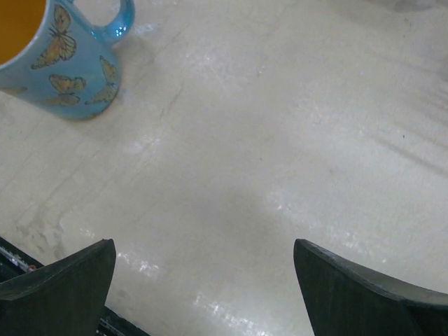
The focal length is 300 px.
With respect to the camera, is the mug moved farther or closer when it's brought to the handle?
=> farther
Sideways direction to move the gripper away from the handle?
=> right
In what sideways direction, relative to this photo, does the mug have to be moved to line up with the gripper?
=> right
